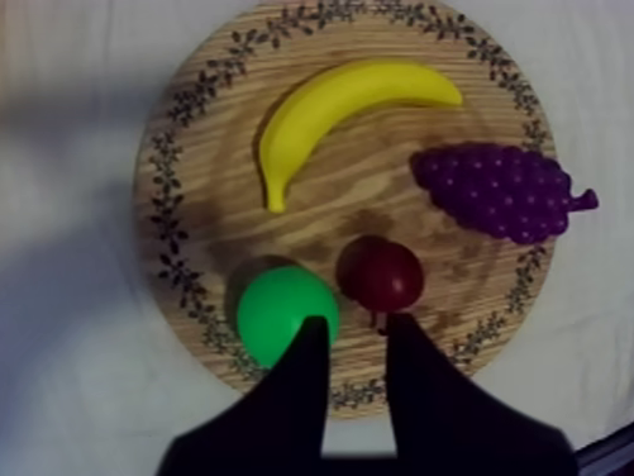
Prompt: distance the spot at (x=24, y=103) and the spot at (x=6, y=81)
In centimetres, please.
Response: About 2.5 cm

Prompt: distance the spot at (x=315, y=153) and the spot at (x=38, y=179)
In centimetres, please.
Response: About 20.5 cm

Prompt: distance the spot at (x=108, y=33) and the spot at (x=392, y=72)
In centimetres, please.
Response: About 20.6 cm

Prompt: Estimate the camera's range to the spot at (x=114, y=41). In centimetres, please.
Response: About 31.0 cm

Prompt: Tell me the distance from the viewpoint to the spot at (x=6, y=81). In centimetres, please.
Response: About 29.6 cm

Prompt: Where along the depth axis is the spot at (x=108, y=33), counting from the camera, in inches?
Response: About 12.1 in

